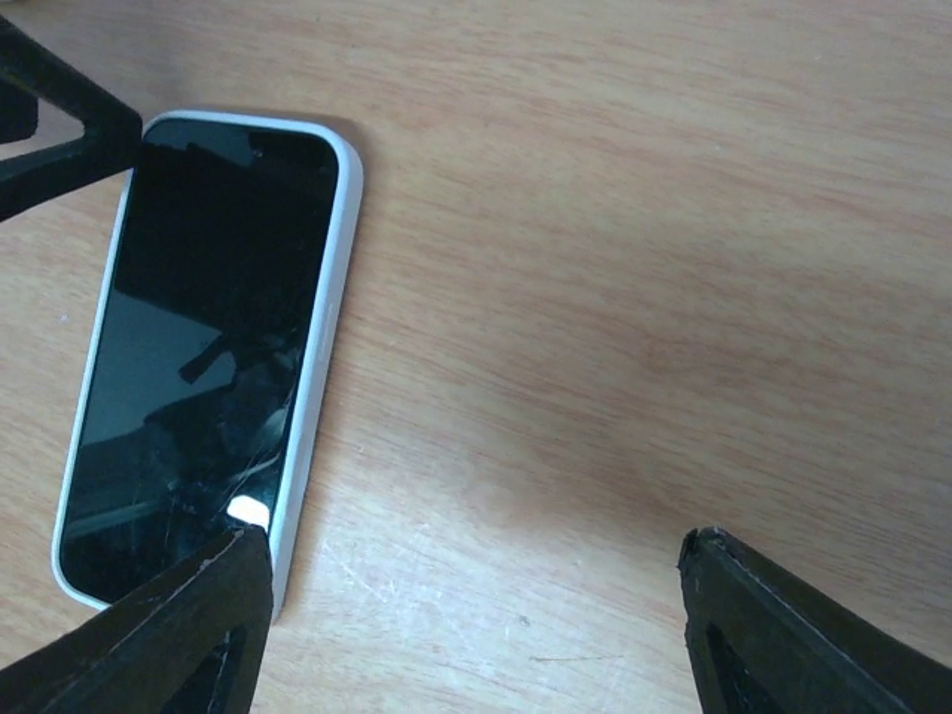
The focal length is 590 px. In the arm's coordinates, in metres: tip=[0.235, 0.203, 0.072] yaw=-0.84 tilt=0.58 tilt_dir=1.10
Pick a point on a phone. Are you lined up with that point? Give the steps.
Phone: pixel (200, 408)
Where the gripper would land: (530, 500)
Offset right in the image ~ -0.094 m
Offset up in the image ~ 0.024 m
Image right, in the arm's axes = (cos(yaw), sin(yaw)) = (cos(-0.84), sin(-0.84)) = (0.667, -0.745)
Image up, in the arm's axes = (-sin(yaw), cos(yaw)) = (0.745, 0.667)
Move = offset right * image right + offset up * image up = -0.094 * (0.667, -0.745) + 0.024 * (0.745, 0.667) = (-0.045, 0.086) m
New position = tip + move = (0.235, 0.203) + (-0.045, 0.086) = (0.190, 0.289) m
Distance to move = sqrt((-0.045)**2 + 0.086**2) = 0.097 m
Lined up (within 0.02 m)? 0.097 >= 0.02, so no
